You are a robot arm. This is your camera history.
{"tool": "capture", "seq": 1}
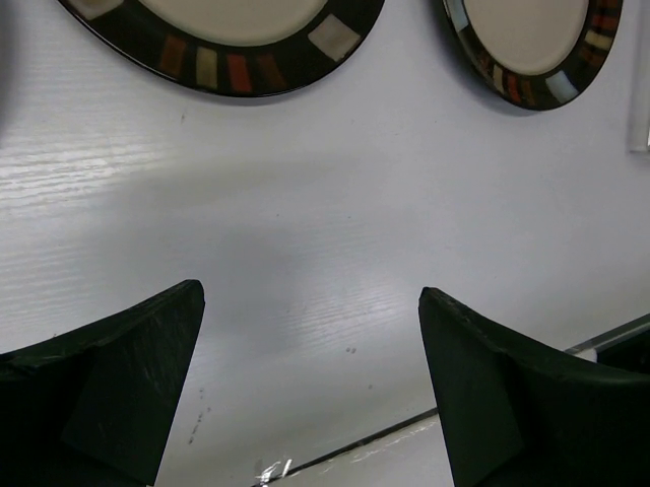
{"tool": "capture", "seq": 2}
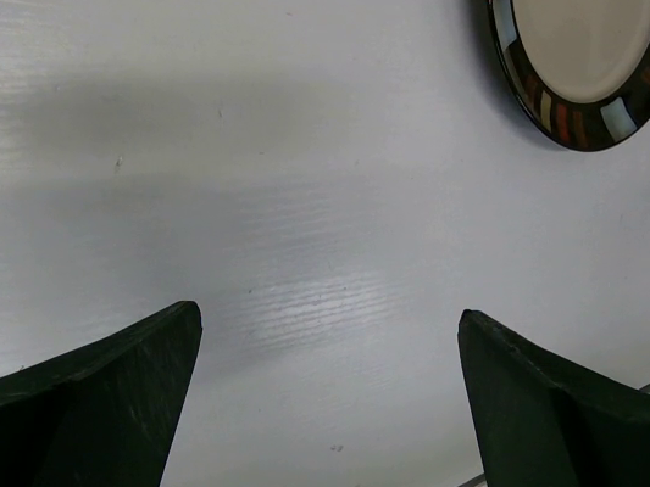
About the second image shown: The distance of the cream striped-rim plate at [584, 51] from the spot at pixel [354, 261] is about 0.217 m.
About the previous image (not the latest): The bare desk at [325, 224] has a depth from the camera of 0.298 m.
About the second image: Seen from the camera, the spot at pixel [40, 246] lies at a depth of 0.202 m.
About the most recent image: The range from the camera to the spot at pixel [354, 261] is 0.278 m.
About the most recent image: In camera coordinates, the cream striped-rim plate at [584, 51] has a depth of 0.320 m.
